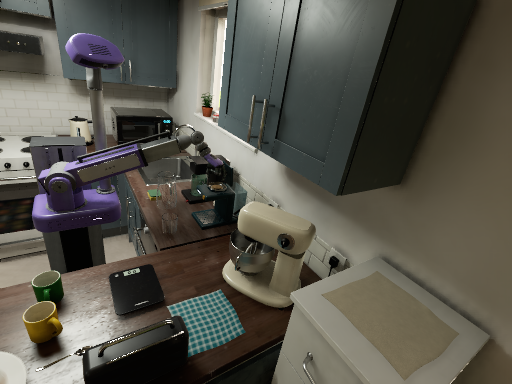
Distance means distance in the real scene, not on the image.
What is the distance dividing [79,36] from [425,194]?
139.8 centimetres

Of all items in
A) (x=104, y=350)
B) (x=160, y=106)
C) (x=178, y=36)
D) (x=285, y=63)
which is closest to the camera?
(x=104, y=350)

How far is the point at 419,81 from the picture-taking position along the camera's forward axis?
698mm

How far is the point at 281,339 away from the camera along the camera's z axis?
97.7 cm

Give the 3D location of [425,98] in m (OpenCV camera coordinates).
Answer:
(0.477, -0.263, 0.749)

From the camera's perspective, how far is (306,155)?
2.636 ft

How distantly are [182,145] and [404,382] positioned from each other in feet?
3.950

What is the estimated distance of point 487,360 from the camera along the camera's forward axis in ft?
2.474

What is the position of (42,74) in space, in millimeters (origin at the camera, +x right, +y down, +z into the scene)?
(-1822, -1003, 2272)

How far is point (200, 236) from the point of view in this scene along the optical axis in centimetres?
141.8

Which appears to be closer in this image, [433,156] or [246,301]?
[433,156]

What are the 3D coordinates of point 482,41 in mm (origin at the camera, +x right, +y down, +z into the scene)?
(578, -384, 680)

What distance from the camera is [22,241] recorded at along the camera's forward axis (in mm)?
2184

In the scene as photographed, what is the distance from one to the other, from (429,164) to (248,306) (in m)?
0.814

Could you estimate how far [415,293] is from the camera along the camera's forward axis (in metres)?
0.833

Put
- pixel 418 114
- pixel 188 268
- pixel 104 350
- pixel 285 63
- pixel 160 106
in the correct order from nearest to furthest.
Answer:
pixel 104 350
pixel 418 114
pixel 285 63
pixel 188 268
pixel 160 106

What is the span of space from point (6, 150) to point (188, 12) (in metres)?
1.780

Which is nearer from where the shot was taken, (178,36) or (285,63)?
(285,63)

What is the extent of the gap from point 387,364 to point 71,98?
2.992m

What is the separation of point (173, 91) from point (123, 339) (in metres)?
2.558

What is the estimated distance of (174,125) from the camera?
9.331ft

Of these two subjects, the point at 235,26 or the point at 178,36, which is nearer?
the point at 235,26

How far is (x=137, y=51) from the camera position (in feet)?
7.568
